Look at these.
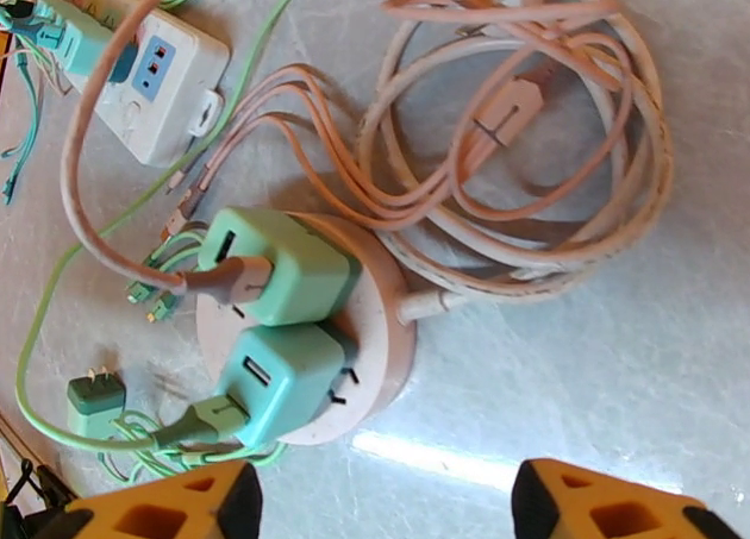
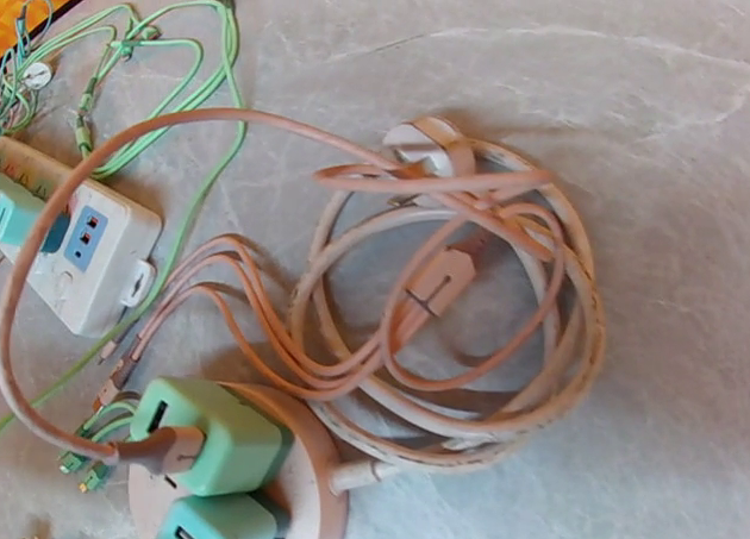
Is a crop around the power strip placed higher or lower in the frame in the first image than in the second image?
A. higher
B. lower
A. higher
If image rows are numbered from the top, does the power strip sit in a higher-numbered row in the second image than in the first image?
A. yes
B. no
A. yes
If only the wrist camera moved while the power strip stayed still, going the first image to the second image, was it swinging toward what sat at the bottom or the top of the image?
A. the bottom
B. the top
B. the top
